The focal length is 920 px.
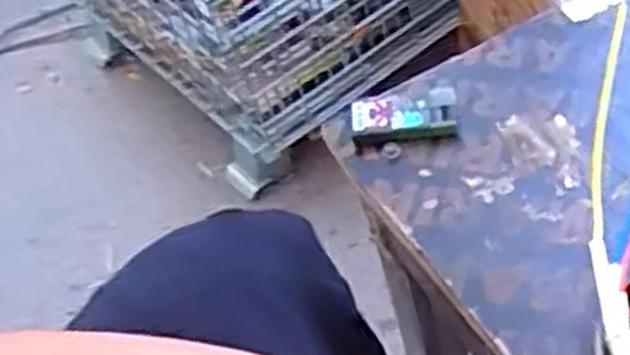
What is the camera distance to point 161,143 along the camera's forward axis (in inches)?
60.04

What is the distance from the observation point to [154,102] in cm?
160.5

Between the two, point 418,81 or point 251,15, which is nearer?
point 418,81

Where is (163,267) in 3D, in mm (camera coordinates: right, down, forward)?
(-87, 53, 552)

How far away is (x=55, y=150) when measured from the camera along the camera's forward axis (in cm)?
158.5

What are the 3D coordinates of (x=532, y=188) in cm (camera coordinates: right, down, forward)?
(13.1, 0.6, 54.6)

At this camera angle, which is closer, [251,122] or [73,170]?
[251,122]

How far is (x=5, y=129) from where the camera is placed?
1.65 metres

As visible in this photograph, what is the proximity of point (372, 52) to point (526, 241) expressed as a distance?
2.637 feet

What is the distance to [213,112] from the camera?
1.37 m

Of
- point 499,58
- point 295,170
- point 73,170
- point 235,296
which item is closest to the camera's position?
point 235,296

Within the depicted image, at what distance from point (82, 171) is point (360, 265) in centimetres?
52.9

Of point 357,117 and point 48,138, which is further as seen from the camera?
point 48,138

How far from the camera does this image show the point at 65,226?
1448 millimetres

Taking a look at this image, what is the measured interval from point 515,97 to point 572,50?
0.203ft

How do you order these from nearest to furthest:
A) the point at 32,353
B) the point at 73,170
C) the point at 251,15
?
the point at 32,353
the point at 251,15
the point at 73,170

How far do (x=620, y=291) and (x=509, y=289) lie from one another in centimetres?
7.6

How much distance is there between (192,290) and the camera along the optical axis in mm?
545

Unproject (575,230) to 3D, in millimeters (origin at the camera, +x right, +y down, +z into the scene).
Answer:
(150, 30, 519)

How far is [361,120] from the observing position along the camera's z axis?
595 millimetres

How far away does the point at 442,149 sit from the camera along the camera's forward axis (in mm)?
582

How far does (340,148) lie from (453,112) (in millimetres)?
76

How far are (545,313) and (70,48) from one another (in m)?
1.40
